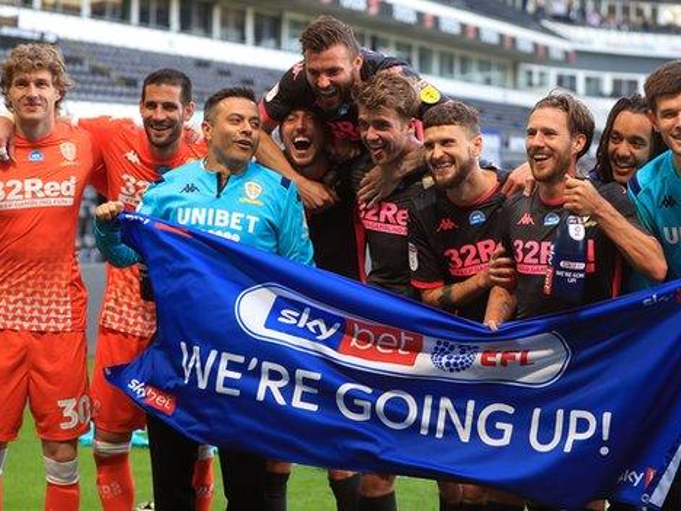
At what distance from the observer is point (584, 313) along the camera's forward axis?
465 cm

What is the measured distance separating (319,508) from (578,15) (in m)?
64.0

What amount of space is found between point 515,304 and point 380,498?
1073 mm

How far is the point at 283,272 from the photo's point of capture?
16.2ft

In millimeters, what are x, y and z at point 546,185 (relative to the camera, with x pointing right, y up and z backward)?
(784, 266, -4844)

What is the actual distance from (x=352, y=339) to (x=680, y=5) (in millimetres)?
68101

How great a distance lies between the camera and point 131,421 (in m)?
5.83

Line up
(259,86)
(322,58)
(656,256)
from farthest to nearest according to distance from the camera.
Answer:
1. (259,86)
2. (322,58)
3. (656,256)

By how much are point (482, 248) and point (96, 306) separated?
7.26m

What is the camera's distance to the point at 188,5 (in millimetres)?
41985

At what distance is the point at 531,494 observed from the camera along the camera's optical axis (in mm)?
4697

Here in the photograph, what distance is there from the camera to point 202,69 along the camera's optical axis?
130ft

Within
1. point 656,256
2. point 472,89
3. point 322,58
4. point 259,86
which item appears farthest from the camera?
point 472,89

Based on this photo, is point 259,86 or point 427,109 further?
point 259,86

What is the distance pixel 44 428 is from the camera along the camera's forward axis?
5657 mm

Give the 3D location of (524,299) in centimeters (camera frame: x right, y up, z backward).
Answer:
(71, -17, -490)

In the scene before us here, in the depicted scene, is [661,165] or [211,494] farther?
[211,494]

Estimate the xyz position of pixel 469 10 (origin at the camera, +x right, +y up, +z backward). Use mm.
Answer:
(5835, 11077, -57670)

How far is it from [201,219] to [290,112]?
89cm

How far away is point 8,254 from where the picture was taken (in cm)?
568

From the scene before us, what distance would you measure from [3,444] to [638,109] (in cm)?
312

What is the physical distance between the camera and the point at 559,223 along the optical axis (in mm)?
4777
